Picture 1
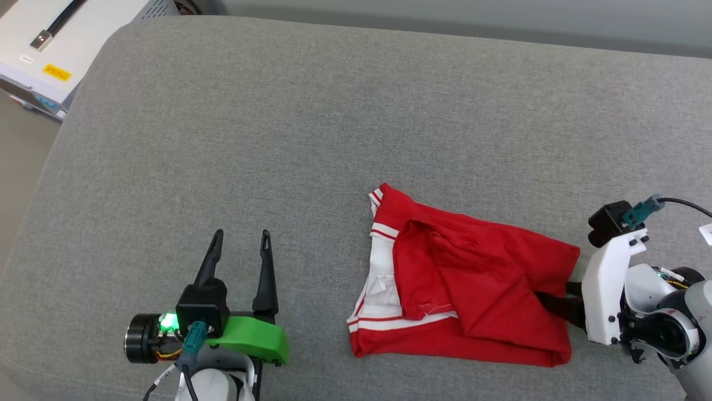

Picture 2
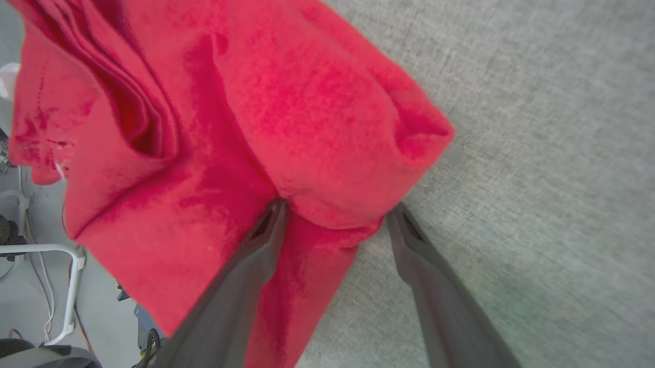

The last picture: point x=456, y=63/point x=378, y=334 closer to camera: point x=456, y=63
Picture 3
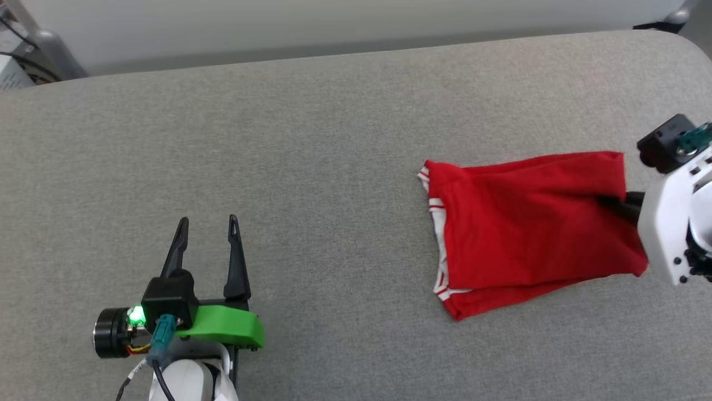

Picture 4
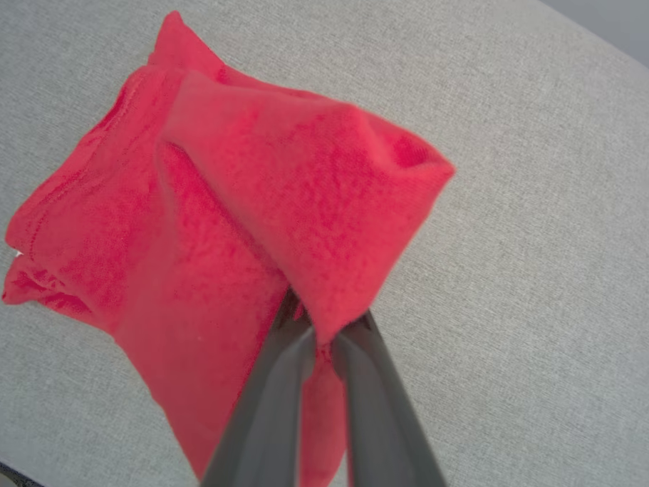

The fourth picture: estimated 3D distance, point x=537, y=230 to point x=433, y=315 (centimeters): 10.1
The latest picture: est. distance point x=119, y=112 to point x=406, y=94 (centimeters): 18.9
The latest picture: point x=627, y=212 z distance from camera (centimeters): 27.5
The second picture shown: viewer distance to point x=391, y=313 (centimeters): 8.8
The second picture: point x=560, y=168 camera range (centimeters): 6.1
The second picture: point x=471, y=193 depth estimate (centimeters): 7.0
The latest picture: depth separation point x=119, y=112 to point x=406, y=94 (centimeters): 5.7
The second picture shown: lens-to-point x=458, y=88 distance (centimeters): 6.6
